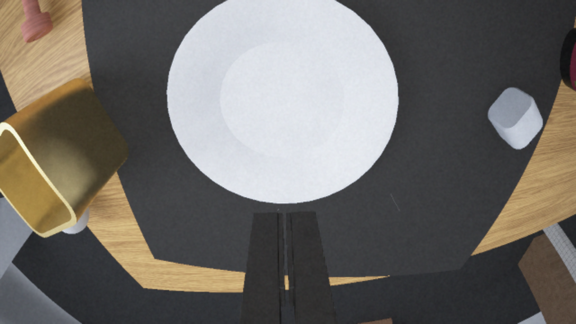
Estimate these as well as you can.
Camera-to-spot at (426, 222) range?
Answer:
about 25.5 centimeters
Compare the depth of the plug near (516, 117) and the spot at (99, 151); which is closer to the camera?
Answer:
the plug near (516, 117)
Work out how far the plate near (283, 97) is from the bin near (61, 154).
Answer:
about 16.9 centimeters
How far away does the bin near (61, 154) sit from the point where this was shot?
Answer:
about 14.0 centimeters
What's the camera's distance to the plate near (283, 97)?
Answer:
about 18.2 centimeters
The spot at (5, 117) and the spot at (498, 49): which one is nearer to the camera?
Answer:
the spot at (498, 49)
